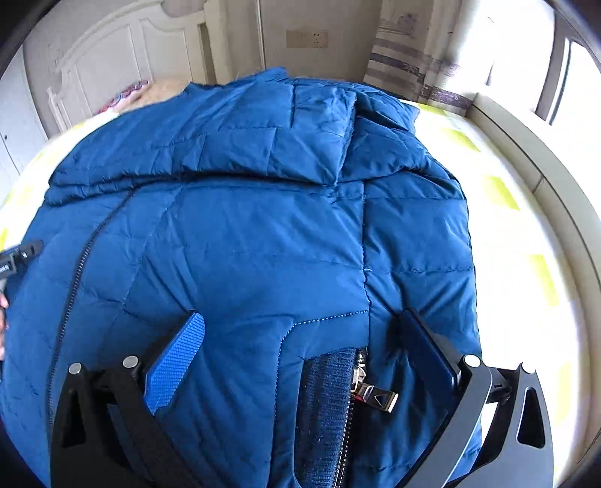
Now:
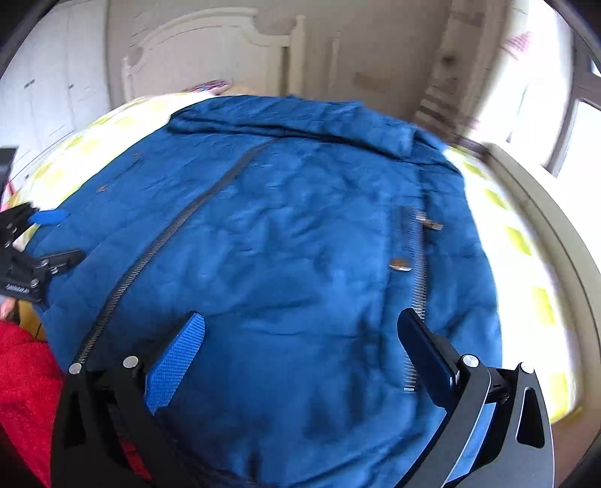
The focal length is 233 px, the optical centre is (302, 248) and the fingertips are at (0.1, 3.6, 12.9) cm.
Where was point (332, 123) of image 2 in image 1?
[190, 144]
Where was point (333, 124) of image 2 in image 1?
[190, 146]
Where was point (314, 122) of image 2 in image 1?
[166, 151]
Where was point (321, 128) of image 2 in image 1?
[173, 161]
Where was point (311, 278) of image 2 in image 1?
out of view
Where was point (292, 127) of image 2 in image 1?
[138, 172]
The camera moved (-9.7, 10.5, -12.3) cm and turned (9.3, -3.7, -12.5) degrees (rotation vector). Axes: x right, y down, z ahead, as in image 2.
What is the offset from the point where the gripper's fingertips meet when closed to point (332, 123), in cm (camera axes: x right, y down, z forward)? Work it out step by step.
In image 1: (190, 144)
Lens distortion: too large to triangulate
Depth by eye ≈ 28.9 cm
Right of the camera ≈ 4.2 cm
Down from the camera ≈ -17.5 cm
Offset = (right, down, depth) - fingertips = (4.2, -17.5, 28.9) - (0.1, 3.6, 12.9) = (4.1, -21.1, 16.0) cm
Between the fingers? no
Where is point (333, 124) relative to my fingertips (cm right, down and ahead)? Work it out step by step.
In image 1: (190, 146)
Lens distortion: too large to triangulate
Depth by eye ≈ 28.7 cm
Right of the camera ≈ 4.3 cm
Down from the camera ≈ -17.2 cm
Offset = (right, down, depth) - fingertips = (4.3, -17.2, 28.7) - (0.1, 3.6, 12.9) = (4.2, -20.8, 15.8) cm
Between the fingers? no
